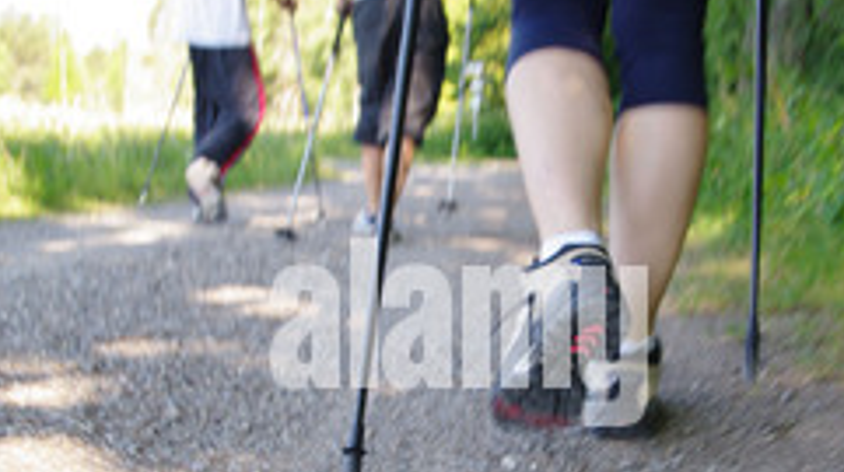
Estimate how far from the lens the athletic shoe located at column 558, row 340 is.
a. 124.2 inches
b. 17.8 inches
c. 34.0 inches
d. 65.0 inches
d
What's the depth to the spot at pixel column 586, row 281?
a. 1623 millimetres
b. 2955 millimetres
a
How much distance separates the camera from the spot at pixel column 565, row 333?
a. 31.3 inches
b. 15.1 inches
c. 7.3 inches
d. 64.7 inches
d
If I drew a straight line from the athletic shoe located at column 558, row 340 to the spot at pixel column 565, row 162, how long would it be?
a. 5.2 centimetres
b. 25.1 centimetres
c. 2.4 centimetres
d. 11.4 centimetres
b
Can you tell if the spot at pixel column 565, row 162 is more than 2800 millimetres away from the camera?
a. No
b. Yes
a
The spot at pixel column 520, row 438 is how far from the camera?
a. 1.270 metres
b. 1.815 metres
b
